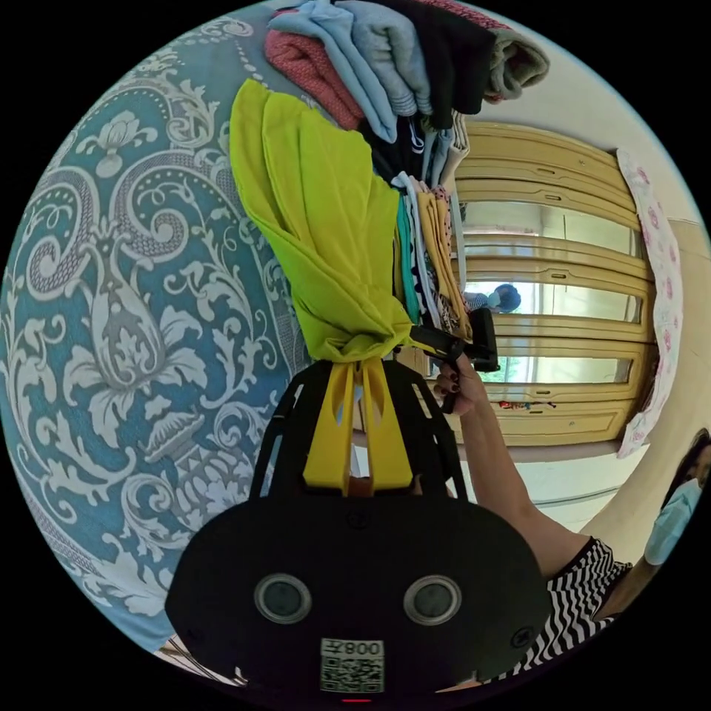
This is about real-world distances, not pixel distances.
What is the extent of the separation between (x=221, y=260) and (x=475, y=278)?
994 mm

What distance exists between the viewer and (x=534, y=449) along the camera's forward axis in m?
1.038

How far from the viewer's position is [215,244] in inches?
4.46

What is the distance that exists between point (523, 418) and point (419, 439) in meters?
1.376

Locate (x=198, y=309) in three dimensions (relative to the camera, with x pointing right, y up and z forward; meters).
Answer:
(-0.105, 0.034, 0.110)

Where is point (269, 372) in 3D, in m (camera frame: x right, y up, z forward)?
(-0.078, -0.010, 0.170)

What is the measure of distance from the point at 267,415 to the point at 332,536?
5.72 inches

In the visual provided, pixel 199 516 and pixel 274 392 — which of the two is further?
pixel 274 392

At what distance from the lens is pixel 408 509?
0.049 m

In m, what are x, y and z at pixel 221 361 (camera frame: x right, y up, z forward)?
(-0.097, 0.000, 0.129)

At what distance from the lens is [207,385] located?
0.118 metres

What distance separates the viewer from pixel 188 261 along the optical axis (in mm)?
98

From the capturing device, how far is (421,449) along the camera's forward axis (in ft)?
0.231

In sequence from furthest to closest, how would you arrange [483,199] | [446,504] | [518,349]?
1. [518,349]
2. [483,199]
3. [446,504]

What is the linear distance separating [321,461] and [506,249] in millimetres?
1071

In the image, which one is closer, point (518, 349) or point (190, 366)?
point (190, 366)

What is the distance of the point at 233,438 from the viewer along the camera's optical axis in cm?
13.5

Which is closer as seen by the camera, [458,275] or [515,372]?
[458,275]

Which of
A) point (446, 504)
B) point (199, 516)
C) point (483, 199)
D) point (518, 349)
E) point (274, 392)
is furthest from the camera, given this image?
point (518, 349)

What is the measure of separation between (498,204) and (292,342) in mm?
1059

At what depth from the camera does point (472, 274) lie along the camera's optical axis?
82.0 centimetres

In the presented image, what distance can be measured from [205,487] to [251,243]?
0.623 feet

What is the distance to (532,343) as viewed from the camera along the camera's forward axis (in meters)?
0.853
